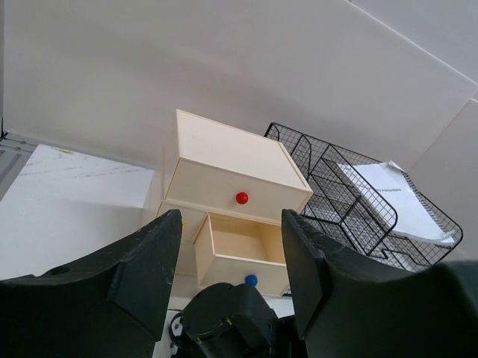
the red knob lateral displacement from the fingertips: 0.7cm right.
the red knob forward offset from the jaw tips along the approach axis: 18.4cm.
